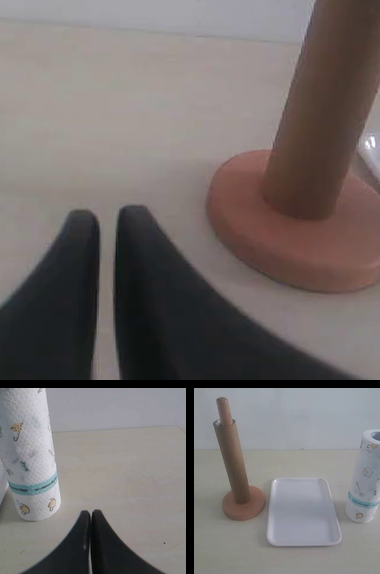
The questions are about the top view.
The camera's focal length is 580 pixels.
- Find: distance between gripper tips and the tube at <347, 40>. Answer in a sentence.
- The distance from the fingertips to the tube at <347, 40> is 10.0 in.
